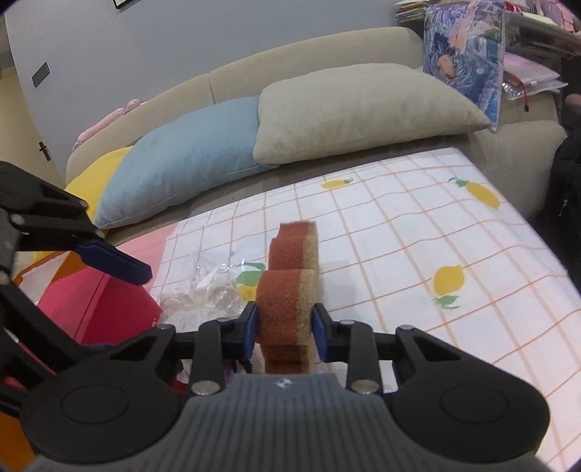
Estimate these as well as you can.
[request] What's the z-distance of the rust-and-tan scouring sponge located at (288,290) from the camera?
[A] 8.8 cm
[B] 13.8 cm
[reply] B
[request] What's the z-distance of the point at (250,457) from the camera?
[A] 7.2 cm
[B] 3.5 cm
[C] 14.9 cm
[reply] B
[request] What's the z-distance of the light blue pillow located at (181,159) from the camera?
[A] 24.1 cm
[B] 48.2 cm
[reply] B
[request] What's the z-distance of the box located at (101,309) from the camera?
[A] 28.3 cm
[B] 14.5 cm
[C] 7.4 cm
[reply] B
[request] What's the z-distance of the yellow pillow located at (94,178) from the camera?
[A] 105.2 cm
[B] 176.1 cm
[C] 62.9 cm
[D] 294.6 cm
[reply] C
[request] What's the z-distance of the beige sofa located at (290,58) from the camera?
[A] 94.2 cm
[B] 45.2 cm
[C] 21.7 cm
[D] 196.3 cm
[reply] A
